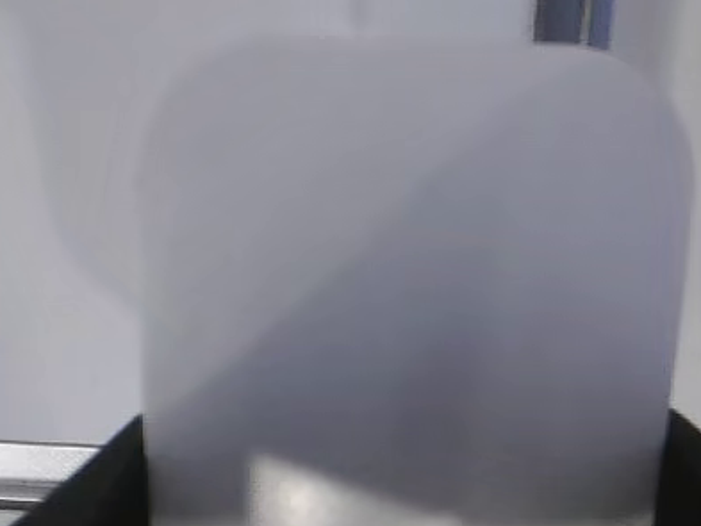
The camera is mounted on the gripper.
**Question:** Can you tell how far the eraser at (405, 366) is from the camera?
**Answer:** Approximately 0.097 m

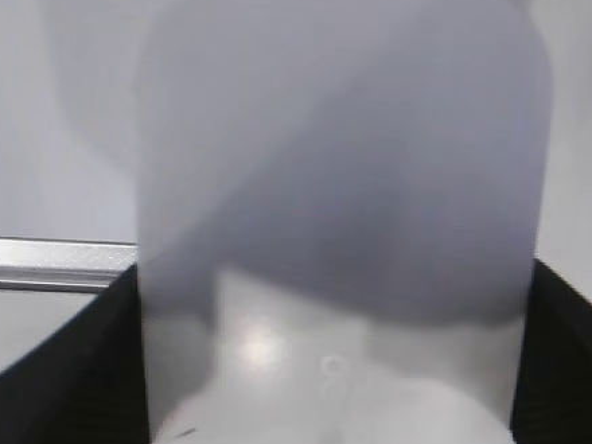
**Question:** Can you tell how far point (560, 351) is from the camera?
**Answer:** Approximately 0.090 m

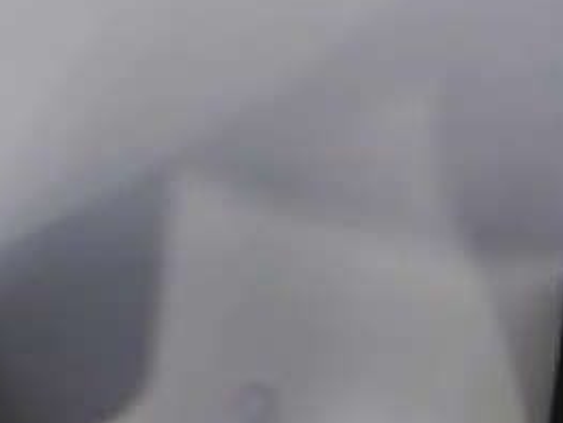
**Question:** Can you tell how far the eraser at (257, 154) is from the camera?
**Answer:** Approximately 0.096 m

